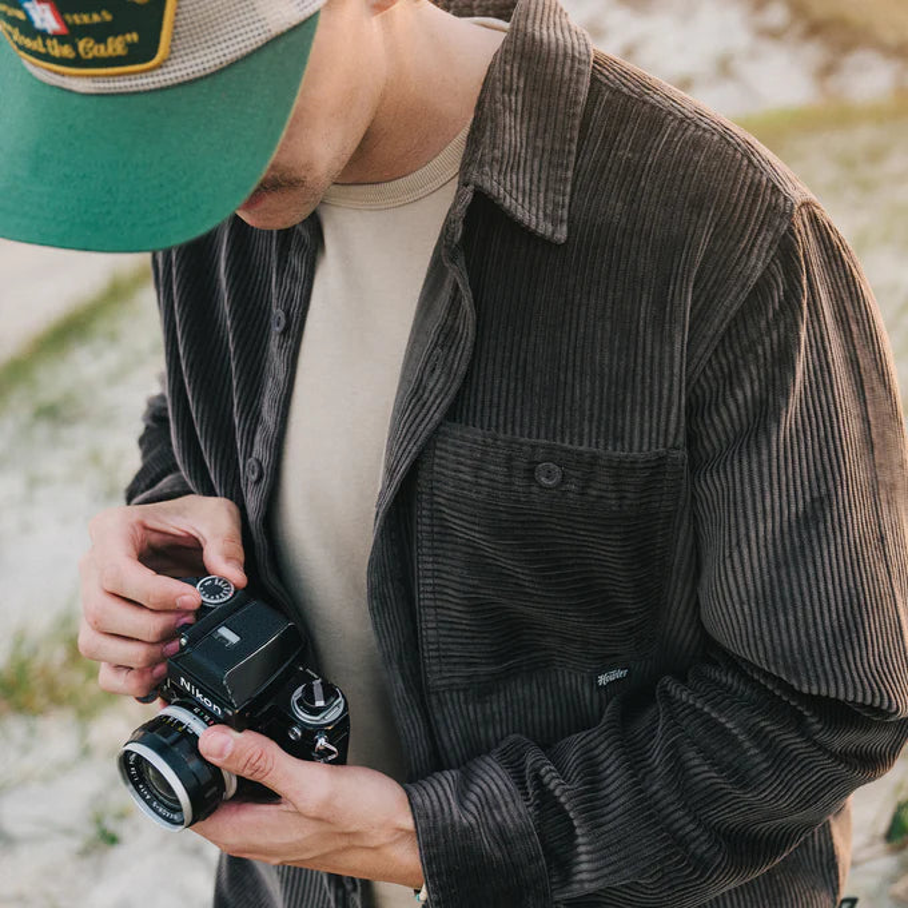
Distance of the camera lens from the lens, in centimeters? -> 83.0 cm.
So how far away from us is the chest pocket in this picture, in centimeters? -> 83.9 cm.
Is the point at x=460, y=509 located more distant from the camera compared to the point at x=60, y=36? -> Yes.
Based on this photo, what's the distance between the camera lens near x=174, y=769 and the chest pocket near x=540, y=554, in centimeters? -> 22.5 cm.
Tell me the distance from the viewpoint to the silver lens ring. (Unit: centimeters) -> 84.3 cm.
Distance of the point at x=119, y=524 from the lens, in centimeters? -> 93.6 cm.
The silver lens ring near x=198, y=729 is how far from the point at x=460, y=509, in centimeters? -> 18.5 cm.
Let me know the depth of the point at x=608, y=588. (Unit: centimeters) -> 84.8 cm.
